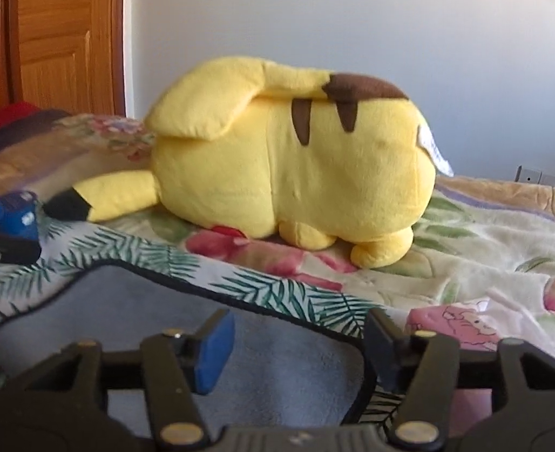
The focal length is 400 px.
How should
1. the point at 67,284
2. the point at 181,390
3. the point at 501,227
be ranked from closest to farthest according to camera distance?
the point at 181,390 → the point at 67,284 → the point at 501,227

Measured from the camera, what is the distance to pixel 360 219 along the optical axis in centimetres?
45.3

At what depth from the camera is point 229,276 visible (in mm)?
407

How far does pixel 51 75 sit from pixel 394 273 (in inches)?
59.10

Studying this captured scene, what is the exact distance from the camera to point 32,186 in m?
0.58

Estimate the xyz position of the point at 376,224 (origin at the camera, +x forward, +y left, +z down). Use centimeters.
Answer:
(44.9, -11.3, -0.2)

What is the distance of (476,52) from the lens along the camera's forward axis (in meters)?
1.16

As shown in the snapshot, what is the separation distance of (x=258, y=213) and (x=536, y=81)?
3.924ft

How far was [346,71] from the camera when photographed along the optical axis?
1.37m

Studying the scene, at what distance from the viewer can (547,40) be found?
1.02 m

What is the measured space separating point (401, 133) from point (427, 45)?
3.340 feet

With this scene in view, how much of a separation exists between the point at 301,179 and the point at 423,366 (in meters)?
0.40

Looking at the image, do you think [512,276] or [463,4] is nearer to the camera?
[512,276]

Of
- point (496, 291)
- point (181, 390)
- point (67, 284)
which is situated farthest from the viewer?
point (496, 291)

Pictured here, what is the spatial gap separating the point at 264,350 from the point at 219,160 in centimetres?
25.4

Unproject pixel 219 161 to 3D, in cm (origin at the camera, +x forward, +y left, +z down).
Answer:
(47.7, 7.1, -7.7)

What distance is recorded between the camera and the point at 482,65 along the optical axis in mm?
1163

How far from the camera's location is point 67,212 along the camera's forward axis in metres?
0.48

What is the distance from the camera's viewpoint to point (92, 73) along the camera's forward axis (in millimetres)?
1535

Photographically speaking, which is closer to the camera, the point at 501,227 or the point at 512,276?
the point at 512,276

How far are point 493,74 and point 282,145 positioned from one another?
1.09 meters

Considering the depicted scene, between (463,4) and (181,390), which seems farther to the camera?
(463,4)

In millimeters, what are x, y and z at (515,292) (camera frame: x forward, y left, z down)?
(416, -284, 81)
